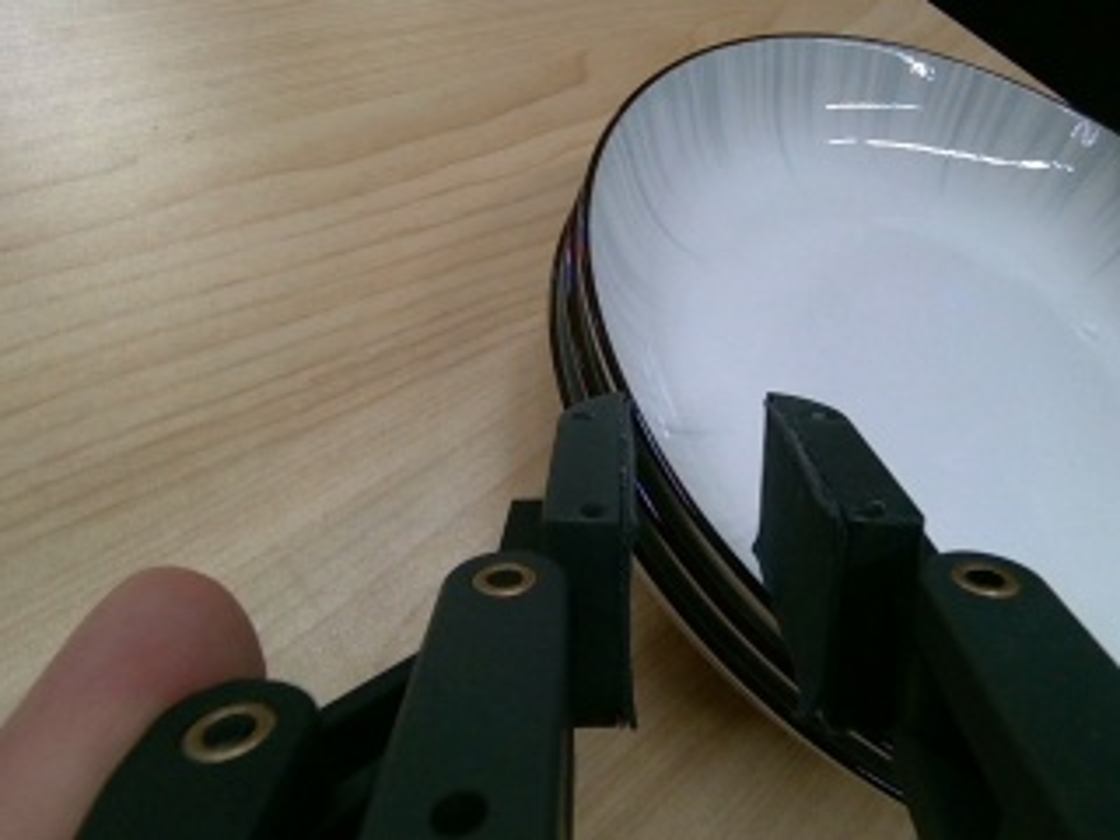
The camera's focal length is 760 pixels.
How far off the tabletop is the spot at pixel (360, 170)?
0 centimeters
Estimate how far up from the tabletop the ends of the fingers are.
4 centimeters
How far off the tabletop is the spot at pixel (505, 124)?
0 centimeters
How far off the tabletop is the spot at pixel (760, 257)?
2 centimeters
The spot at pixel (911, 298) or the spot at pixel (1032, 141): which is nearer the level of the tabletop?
the spot at pixel (911, 298)
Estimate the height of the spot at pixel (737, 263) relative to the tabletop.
2 centimeters
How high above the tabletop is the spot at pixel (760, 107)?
4 centimeters
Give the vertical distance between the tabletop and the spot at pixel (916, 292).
2 centimeters
